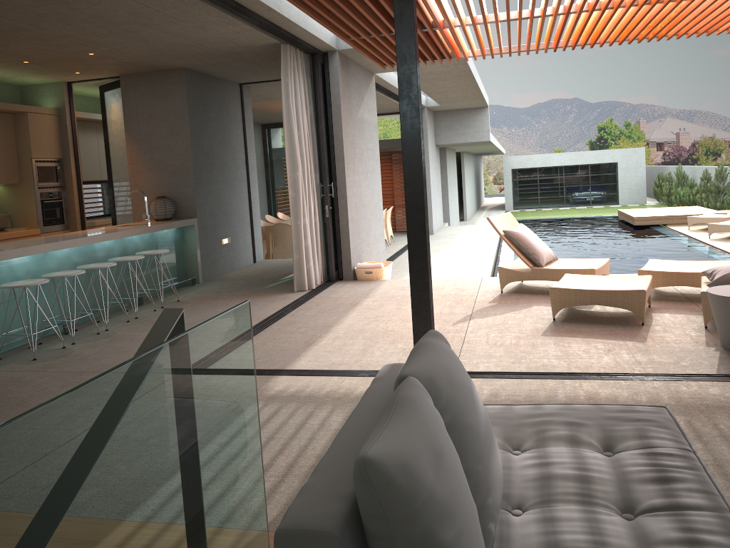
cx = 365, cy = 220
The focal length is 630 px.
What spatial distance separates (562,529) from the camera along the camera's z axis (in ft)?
5.37

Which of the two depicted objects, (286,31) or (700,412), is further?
(286,31)

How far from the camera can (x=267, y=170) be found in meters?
18.0

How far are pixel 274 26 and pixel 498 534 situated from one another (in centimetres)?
570

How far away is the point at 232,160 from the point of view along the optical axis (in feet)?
32.4

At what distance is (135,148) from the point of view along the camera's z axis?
8.81 meters

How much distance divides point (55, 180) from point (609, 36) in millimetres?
7711

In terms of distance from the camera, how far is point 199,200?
8.77 metres

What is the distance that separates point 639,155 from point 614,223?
54.6 feet

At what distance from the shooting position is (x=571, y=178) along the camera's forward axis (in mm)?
31829

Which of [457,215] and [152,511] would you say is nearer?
[152,511]

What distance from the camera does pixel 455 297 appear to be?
672cm

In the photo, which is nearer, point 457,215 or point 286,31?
point 286,31

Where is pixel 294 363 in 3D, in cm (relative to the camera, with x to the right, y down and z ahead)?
(-53, 107, 472)

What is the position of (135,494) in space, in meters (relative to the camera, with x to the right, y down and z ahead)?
(-0.51, 0.60, 1.40)

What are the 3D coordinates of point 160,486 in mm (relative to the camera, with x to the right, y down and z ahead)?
(-485, 627, 1490)

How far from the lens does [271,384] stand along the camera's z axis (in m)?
4.21

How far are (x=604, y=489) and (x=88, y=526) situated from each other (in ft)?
4.56

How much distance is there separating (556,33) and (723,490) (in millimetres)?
5998

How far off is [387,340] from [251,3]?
10.6 feet

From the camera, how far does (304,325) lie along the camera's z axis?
19.4ft

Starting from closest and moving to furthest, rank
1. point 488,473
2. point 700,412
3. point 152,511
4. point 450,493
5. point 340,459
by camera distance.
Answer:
point 450,493
point 340,459
point 152,511
point 488,473
point 700,412

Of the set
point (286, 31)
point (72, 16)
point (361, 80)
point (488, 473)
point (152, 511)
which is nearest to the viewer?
point (152, 511)
